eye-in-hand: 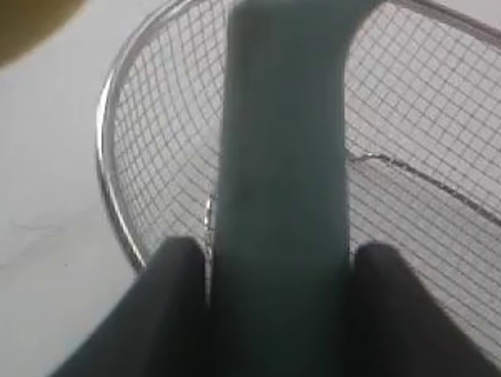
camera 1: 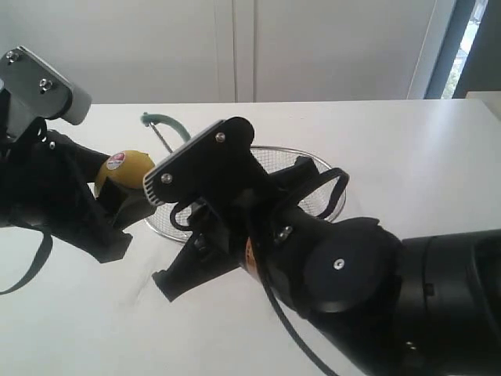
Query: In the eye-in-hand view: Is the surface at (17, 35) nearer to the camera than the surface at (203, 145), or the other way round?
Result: The surface at (17, 35).
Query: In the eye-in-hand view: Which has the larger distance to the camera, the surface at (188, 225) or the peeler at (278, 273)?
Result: The surface at (188, 225).
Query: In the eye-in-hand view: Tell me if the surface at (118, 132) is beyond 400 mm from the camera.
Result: No.
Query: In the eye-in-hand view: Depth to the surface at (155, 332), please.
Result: 93 mm.
